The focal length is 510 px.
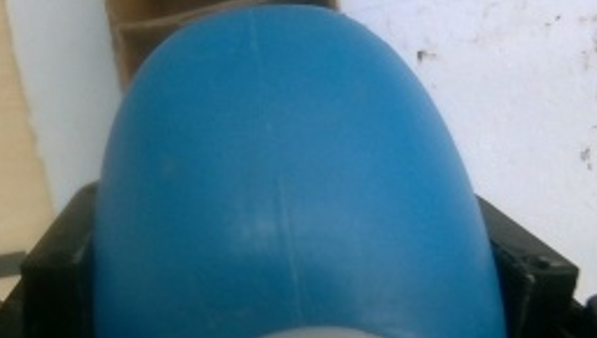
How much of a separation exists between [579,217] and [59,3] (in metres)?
0.431

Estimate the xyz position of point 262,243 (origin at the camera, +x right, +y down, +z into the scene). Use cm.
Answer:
(-0.5, 1.0, 6.7)

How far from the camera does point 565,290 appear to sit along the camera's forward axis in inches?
3.13

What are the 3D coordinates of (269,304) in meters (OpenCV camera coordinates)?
(-0.004, 0.018, 0.065)

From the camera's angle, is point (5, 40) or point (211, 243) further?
point (5, 40)

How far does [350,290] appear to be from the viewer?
0.219ft

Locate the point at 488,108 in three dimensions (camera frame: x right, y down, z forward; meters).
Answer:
(0.138, -0.044, 0.403)

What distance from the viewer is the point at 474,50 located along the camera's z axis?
1.299 feet

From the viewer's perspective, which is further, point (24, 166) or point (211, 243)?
point (24, 166)

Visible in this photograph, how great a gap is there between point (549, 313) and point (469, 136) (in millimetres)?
340

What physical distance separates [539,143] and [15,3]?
413 millimetres

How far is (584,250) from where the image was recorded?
1.390ft

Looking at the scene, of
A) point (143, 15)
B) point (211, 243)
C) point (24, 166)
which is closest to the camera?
point (211, 243)

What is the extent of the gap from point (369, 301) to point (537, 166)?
0.384m

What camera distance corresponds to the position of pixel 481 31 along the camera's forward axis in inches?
15.53

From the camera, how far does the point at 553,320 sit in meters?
0.080

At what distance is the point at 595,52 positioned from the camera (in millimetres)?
403

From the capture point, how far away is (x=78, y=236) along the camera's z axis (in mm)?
76

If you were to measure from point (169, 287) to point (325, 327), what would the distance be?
2.1cm

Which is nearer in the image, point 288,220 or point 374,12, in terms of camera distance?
point 288,220

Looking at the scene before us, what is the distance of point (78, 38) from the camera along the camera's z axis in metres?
0.376

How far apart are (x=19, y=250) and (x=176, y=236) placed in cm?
41.7

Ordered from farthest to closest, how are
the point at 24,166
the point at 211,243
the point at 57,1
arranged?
the point at 24,166, the point at 57,1, the point at 211,243
